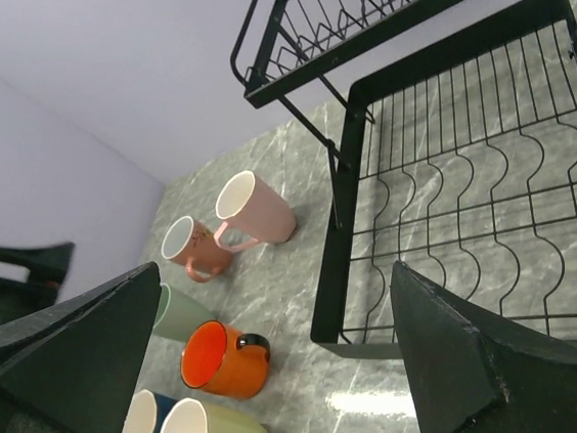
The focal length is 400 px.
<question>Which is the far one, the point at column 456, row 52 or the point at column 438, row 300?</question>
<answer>That's the point at column 456, row 52.</answer>
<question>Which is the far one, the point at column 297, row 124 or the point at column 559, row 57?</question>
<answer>That's the point at column 297, row 124.</answer>
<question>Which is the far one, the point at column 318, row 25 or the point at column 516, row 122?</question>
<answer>That's the point at column 318, row 25.</answer>
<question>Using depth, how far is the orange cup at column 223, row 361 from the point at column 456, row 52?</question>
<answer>It comes to 20.0 in.</answer>
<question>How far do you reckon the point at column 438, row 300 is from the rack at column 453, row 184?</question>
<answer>I'd say 16.6 in.</answer>
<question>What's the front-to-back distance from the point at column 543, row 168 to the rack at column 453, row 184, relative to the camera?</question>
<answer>Something like 2.6 in.</answer>
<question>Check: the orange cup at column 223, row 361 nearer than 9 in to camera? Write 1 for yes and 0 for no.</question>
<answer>0</answer>
